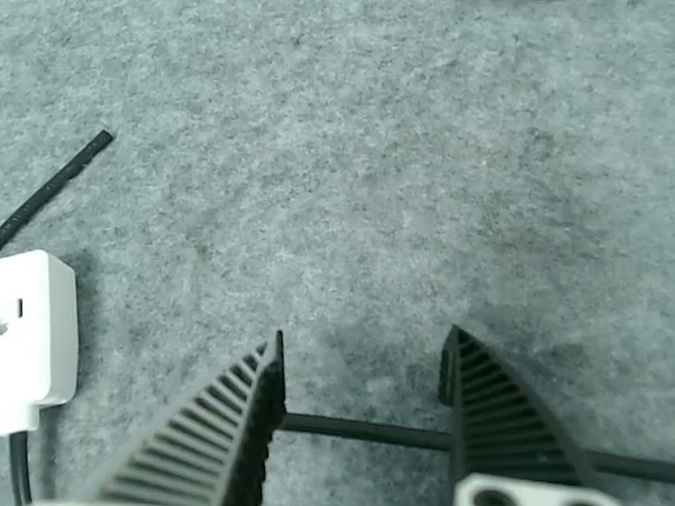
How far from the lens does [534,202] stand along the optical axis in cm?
18.4

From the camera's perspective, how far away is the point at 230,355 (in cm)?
17.3

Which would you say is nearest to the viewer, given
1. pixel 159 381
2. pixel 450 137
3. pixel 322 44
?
pixel 159 381

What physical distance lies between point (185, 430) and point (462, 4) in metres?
0.203

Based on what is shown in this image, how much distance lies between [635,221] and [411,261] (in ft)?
0.247

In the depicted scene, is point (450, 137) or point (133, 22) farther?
point (133, 22)

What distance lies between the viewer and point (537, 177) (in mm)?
188

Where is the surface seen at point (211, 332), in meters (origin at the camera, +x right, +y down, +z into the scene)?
(-0.042, 0.027, 0.177)

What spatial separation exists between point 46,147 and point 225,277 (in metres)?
0.098

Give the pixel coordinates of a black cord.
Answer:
(364, 432)

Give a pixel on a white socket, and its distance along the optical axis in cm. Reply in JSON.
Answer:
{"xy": [15, 331], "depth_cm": 16.3}

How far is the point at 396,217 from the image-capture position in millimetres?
187

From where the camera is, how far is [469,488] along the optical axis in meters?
0.071

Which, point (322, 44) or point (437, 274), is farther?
point (322, 44)

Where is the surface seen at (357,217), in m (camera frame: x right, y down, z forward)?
(0.007, -0.013, 0.188)

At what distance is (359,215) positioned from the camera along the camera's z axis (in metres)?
0.188

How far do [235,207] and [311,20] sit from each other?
0.304 ft

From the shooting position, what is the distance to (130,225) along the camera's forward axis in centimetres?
19.6

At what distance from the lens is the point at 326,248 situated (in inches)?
7.26
